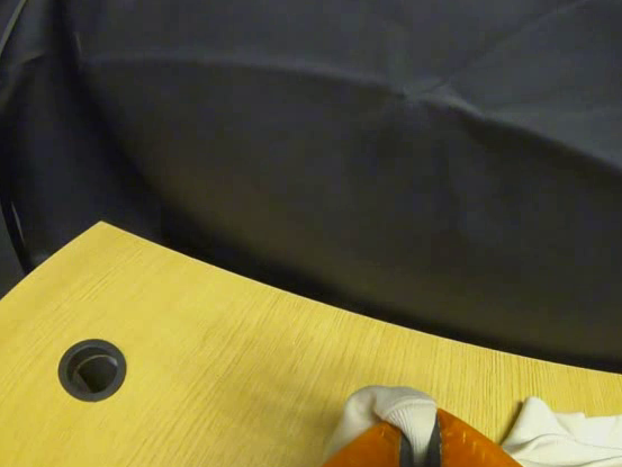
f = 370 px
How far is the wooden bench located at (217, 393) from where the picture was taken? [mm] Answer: 242 mm.
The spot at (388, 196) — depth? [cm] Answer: 22 cm.
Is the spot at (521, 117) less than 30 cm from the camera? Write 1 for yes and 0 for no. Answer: 1
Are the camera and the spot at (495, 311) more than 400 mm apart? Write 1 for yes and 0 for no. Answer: 0
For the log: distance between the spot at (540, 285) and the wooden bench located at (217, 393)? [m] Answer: 0.26 m.
